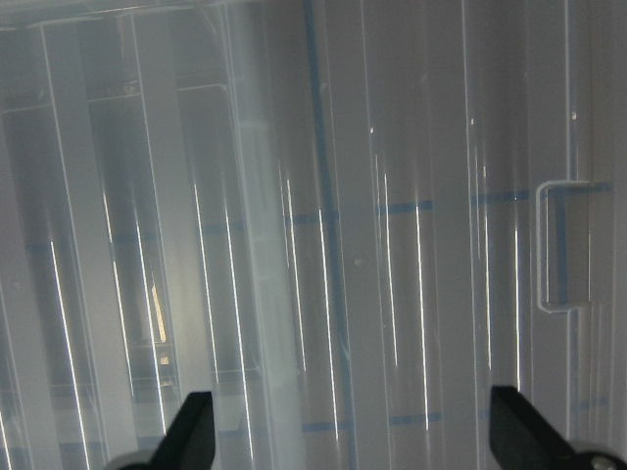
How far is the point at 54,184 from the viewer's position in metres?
0.480

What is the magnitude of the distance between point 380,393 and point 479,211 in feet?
0.749

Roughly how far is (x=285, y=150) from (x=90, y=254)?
239 millimetres

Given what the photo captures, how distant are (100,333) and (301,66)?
36.3 cm

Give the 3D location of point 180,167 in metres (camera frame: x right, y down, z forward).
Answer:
(-0.145, -0.067, 0.475)

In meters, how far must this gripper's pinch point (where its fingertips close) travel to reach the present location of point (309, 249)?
0.330

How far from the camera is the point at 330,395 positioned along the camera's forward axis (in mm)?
509

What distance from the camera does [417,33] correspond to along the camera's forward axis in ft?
1.486

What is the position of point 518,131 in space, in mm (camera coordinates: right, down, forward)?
(204, -103, 464)

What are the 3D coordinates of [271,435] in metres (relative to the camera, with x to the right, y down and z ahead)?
(-0.054, 0.231, 0.513)

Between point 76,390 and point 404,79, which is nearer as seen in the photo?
point 404,79

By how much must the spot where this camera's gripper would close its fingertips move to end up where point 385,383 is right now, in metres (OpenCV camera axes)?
(0.063, 0.109, 0.346)

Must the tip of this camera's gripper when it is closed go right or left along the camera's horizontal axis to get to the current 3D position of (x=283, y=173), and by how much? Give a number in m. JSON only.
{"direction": "left", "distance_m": 0.048}

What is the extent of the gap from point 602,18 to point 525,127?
0.128m

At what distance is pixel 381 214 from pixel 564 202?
0.191 m

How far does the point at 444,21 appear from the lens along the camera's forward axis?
451mm

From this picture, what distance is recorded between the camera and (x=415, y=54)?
45.6cm

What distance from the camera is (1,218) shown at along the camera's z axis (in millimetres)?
485

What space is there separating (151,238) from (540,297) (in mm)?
423

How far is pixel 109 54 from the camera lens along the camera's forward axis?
0.460m

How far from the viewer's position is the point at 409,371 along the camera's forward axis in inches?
19.82

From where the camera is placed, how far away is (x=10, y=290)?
49.6cm

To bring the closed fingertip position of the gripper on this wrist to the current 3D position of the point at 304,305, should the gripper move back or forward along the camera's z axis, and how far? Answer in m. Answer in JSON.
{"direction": "forward", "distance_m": 0.336}

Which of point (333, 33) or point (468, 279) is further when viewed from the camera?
point (468, 279)

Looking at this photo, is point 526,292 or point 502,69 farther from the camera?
point 526,292
